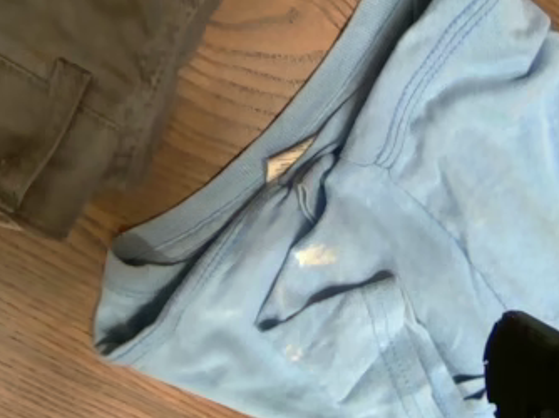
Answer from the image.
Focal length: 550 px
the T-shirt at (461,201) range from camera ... 25.1 cm
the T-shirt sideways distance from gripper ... right 10.5 cm
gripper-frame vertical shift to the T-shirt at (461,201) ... down 6.4 cm
